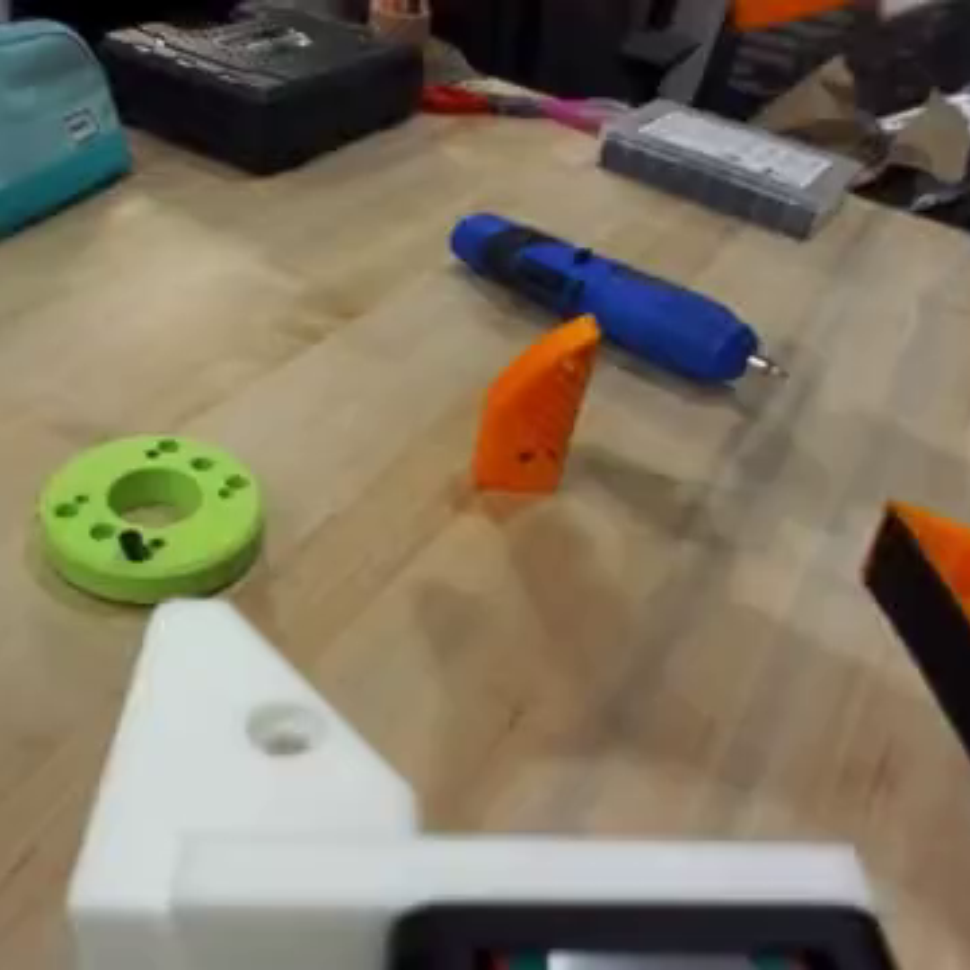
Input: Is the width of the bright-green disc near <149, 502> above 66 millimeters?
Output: Yes
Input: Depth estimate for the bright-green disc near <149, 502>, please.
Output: Roughly 0.418 meters.
